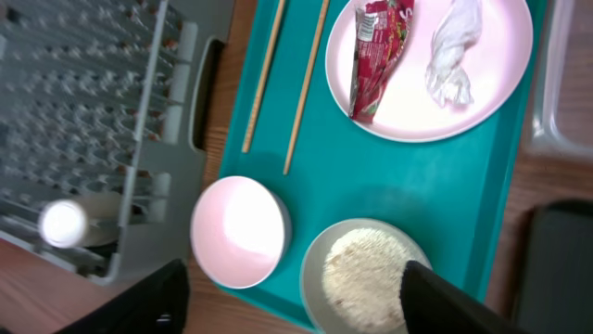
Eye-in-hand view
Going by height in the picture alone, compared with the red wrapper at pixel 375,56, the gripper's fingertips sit lower.
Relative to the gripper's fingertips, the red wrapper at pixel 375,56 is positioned 0.082 metres right, 0.046 metres up and 0.255 metres forward.
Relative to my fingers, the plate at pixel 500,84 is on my right.
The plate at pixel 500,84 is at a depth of 0.268 metres.
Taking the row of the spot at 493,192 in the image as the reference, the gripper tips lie below it.
